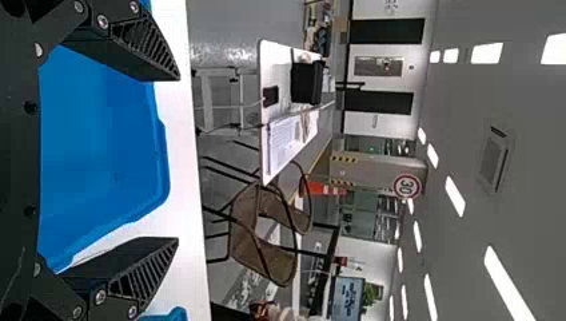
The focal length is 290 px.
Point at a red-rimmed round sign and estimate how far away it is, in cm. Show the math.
Pixel: (407, 186)
Edges: (394, 185), (421, 185)
Size in pixels = 421 − 394 = 27 px
Real size ≈ 42.2 cm
Distance from the camera = focal length × real size ÷ size in pixels = 290 × 42.2 ÷ 27 = 453.3 cm
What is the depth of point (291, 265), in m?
1.882
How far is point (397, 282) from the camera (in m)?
8.950
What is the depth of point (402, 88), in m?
8.913
